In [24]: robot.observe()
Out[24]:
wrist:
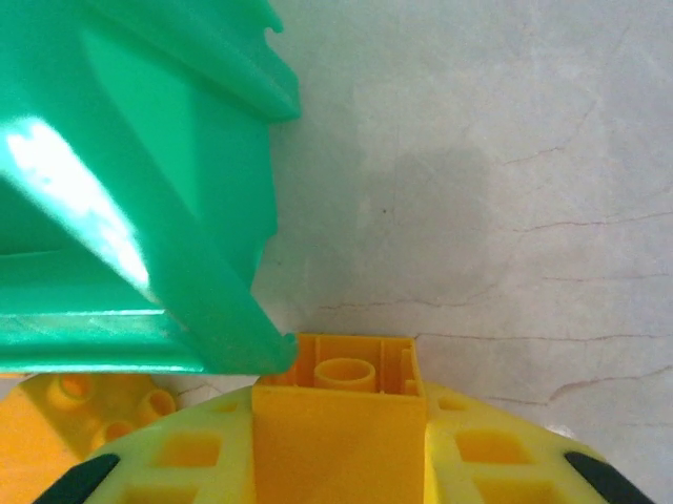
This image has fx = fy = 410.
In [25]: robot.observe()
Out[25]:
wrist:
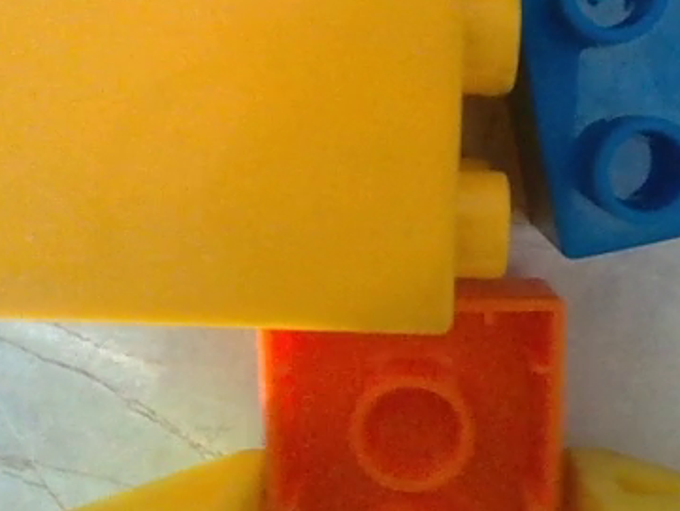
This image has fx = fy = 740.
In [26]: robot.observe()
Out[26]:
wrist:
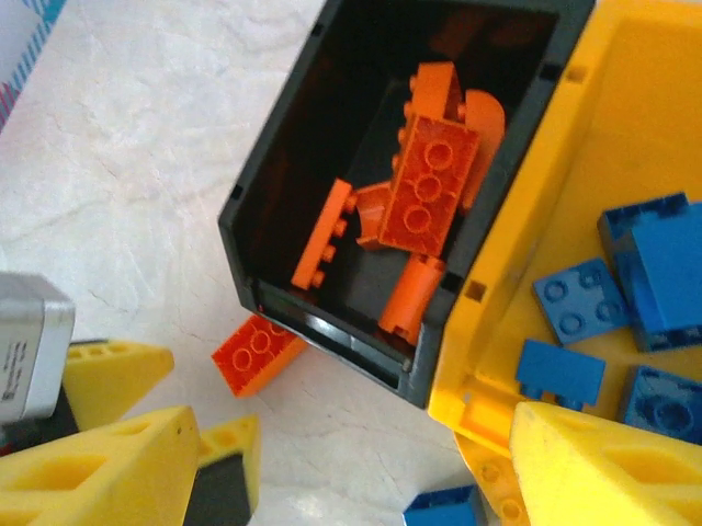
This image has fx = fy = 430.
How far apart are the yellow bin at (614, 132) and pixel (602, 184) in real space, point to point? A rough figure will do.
~0.03m.
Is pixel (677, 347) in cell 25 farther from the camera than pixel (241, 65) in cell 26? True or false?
False.
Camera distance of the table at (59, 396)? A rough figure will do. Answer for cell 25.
~0.10m.
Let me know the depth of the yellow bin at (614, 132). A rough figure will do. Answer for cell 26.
~0.21m.
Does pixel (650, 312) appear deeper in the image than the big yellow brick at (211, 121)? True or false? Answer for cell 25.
True.
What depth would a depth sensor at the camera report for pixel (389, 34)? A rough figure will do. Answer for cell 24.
~0.09m.
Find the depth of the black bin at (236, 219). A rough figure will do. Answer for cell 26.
~0.21m.
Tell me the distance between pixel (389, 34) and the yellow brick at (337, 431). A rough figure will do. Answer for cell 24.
~0.09m.
